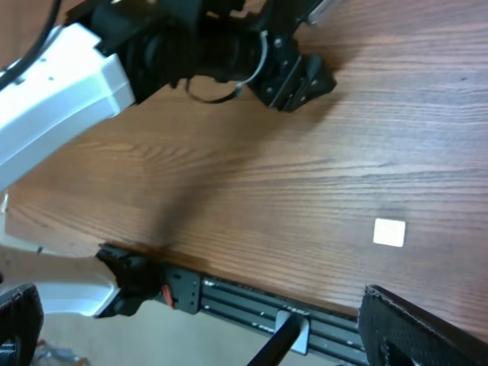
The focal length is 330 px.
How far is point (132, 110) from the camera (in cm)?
65.7
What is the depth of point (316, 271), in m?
0.459
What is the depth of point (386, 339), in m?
0.082
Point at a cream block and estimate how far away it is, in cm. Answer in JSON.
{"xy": [389, 233], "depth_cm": 38.5}
